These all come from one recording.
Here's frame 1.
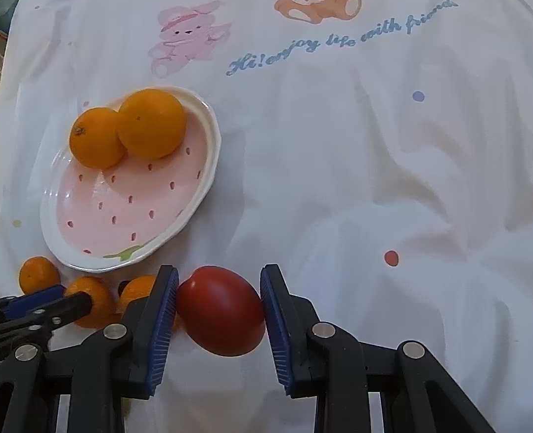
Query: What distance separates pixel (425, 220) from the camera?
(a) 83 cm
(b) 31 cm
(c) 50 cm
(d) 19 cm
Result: d
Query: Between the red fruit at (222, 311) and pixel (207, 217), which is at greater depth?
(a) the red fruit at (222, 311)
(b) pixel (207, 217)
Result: b
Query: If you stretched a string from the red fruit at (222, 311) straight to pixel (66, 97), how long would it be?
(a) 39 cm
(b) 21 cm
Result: a
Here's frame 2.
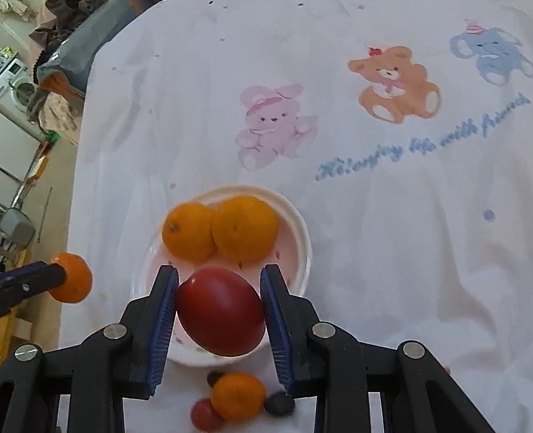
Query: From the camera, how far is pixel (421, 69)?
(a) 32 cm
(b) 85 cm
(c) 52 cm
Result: a
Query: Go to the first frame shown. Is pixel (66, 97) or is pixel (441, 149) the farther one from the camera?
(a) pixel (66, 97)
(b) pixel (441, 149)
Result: a
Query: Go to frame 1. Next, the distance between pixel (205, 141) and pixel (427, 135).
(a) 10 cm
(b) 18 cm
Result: b
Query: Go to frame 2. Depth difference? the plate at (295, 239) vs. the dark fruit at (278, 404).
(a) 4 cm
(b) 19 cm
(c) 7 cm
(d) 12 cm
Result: c
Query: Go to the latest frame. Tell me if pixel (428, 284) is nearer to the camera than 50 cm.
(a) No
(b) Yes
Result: b
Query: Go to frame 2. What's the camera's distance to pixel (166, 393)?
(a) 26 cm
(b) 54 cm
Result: a
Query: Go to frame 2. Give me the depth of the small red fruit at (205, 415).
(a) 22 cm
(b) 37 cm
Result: a
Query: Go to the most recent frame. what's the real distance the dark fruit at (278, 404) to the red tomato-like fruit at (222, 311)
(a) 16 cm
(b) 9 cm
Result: a
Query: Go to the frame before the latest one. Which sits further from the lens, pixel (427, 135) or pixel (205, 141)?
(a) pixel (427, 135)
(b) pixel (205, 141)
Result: b
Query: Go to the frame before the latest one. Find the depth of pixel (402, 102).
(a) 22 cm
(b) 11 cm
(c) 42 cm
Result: a
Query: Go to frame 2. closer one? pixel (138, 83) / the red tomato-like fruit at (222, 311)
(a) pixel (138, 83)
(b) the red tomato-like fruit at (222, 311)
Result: b
